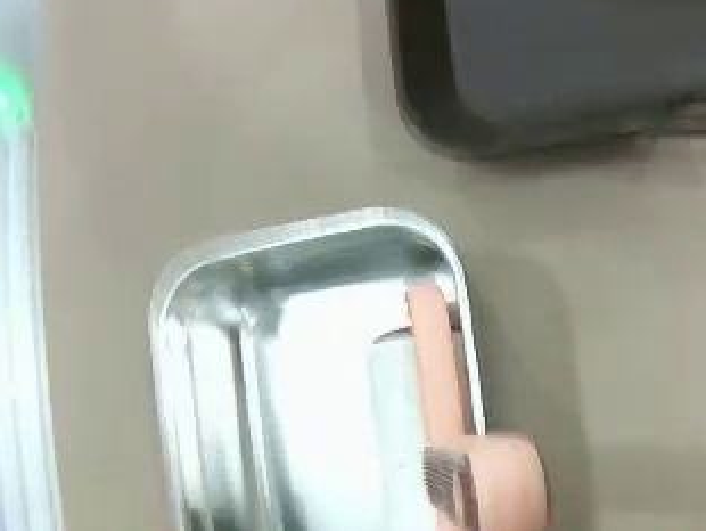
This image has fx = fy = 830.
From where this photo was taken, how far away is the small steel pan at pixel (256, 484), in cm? 35.2
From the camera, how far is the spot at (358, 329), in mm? 349
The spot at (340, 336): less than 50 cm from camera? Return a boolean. True
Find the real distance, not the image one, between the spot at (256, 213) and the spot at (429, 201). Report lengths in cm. 8.3
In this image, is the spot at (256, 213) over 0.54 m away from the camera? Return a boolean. False
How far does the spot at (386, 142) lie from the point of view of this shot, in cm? 35.8
